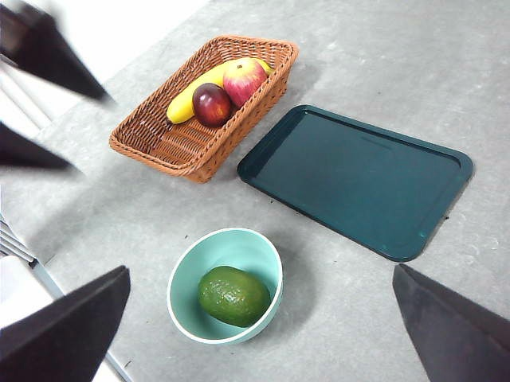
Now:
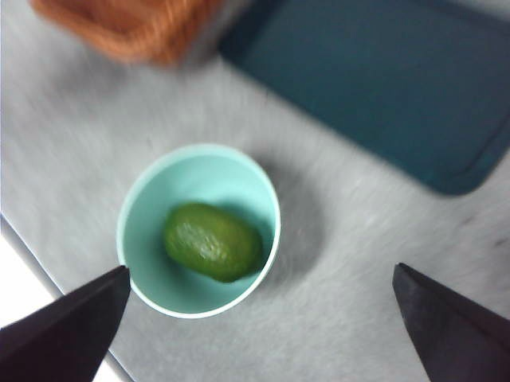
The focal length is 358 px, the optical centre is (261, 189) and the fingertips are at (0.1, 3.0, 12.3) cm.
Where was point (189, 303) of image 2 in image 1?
[215, 335]
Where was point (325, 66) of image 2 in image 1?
[311, 179]
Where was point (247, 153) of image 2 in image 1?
[260, 233]
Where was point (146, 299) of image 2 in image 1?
[180, 328]
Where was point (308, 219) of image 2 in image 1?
[303, 283]
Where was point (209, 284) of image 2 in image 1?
[230, 328]
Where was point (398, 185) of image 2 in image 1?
[365, 256]
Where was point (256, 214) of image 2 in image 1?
[265, 277]
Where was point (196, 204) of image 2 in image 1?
[224, 266]
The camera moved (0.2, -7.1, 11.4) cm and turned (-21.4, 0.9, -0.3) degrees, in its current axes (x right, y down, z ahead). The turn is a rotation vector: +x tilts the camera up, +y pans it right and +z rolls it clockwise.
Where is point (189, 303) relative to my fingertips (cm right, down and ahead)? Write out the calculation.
In image 1: (215, 335)
Lens distortion: small
Without the rotation = (215, 335) rotated by (21.4, -0.9, 0.3) degrees = (212, 194)
Parallax in y = 194 - 303 = -109 px
Pixels from centre = 194 - 189 = 5 px
Depth = (focal length * move down - pixels from centre * move ahead) / parallax = (358 * (-7.1) - 5 * 11.4) / (-109) = (-2541.8 - 57) / (-109) = -2598.8 / (-109) = 23.8 cm
Right of the camera = (x - centre x) * depth / focal length = (189 - 261) * 23.8 / 358 = -4.8 cm
Down from the camera = (y - centre y) * depth / focal length = (303 - 189) * 23.8 / 358 = 7.6 cm
Offset = (right, down, depth) - fingertips = (-4.8, 7.6, 23.8) - (0.1, 3.0, 12.3) = (-4.9, 4.6, 11.5) cm
Between the fingers? no
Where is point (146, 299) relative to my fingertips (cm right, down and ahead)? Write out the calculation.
In image 1: (180, 328)
Lens distortion: small
Without the rotation = (180, 328) rotated by (21.4, -0.9, 0.3) degrees = (179, 188)
Parallax in y = 188 - 299 = -111 px
Pixels from centre = 188 - 189 = -1 px
Depth = (focal length * move down - pixels from centre * move ahead) / parallax = (358 * (-7.1) - (-1) * 11.4) / (-111) = (-2541.8 - (-11.4)) / (-111) = -2530.4 / (-111) = 22.8 cm
Right of the camera = (x - centre x) * depth / focal length = (146 - 261) * 22.8 / 358 = -7.3 cm
Down from the camera = (y - centre y) * depth / focal length = (299 - 189) * 22.8 / 358 = 7.0 cm
Offset = (right, down, depth) - fingertips = (-7.3, 7.0, 22.8) - (0.1, 3.0, 12.3) = (-7.4, 4.0, 10.5) cm
Between the fingers? no
